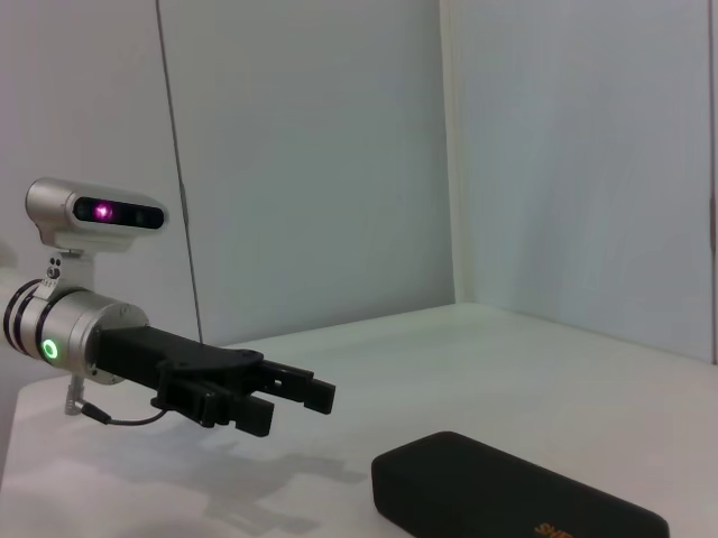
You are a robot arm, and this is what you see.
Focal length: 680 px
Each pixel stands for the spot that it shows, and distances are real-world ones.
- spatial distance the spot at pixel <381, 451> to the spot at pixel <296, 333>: 361 millimetres
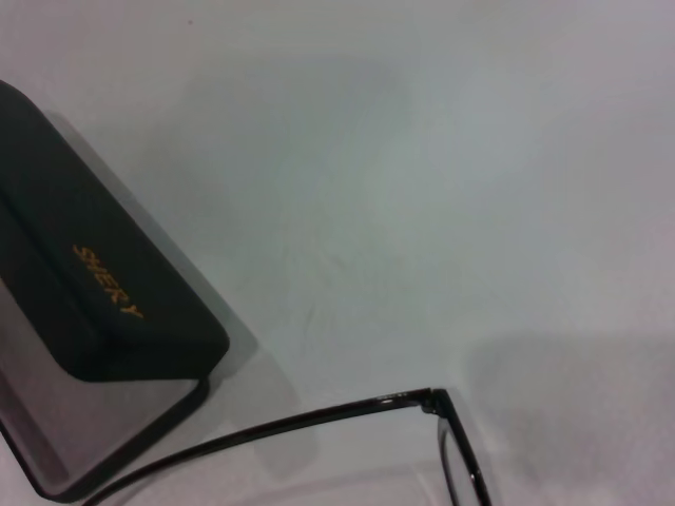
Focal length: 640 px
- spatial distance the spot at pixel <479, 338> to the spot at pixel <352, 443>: 66 millimetres
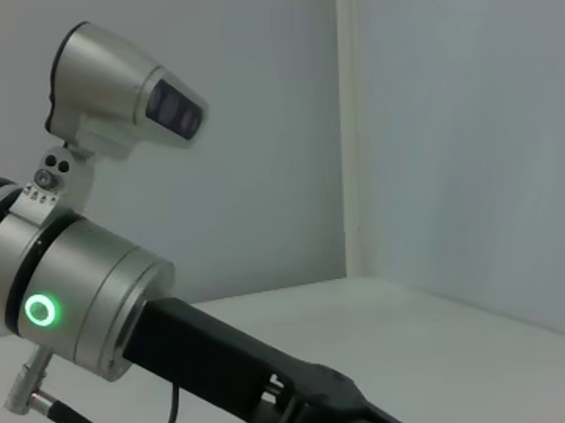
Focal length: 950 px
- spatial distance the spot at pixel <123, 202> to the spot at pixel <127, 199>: 5 millimetres
